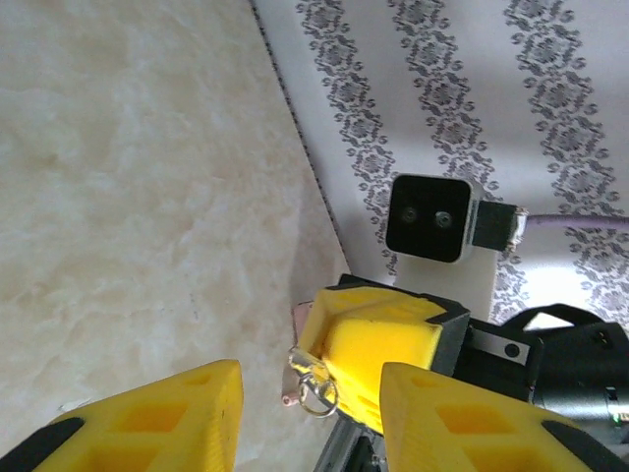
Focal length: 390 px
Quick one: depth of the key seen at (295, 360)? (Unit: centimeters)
around 13.9 centimeters
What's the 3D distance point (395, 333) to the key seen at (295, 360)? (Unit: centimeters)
around 3.8 centimeters
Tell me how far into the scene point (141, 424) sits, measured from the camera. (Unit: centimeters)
around 7.1 centimeters
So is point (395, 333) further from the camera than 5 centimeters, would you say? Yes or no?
yes
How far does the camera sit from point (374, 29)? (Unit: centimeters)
around 57.1 centimeters
